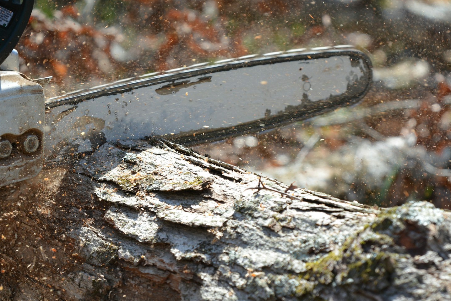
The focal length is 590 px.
Q: What distance is there between the chainsaw chain teeth @ (189, 67) and the twig @ (267, 187)?
Options: 29 cm | 14 cm
A: 29 cm
Q: I'm curious how long the twig @ (267, 187) is.
A: 6 cm
Q: Quick one: the twig @ (267, 187) or the chainsaw chain teeth @ (189, 67), which is farther out from the camera?
Options: the twig | the chainsaw chain teeth
A: the chainsaw chain teeth
